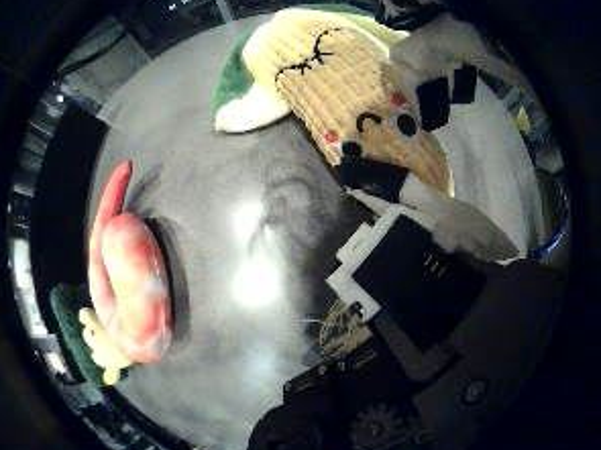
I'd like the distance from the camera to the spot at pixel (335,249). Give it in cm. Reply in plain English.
The camera is separated from the spot at pixel (335,249) by 9.0 centimetres.

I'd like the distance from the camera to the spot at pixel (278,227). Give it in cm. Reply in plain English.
The camera is separated from the spot at pixel (278,227) by 9.2 centimetres.

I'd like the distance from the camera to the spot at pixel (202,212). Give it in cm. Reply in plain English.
The camera is separated from the spot at pixel (202,212) by 9.3 centimetres.

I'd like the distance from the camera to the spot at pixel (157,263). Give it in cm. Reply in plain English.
The camera is separated from the spot at pixel (157,263) by 7.1 centimetres.

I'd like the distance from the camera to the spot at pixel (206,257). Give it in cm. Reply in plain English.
The camera is separated from the spot at pixel (206,257) by 8.9 centimetres.

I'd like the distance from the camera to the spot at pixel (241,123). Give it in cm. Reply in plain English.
The camera is separated from the spot at pixel (241,123) by 8.7 centimetres.

